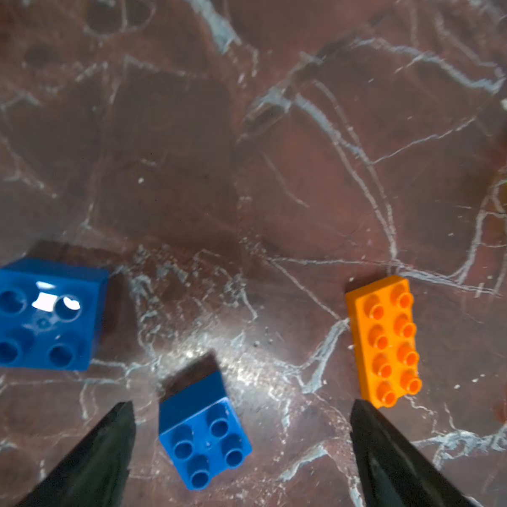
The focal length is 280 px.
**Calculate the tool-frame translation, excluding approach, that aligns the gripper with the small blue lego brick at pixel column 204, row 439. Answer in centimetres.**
Left 1.6 centimetres, then down 3.3 centimetres

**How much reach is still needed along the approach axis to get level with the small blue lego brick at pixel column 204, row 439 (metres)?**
0.012 metres

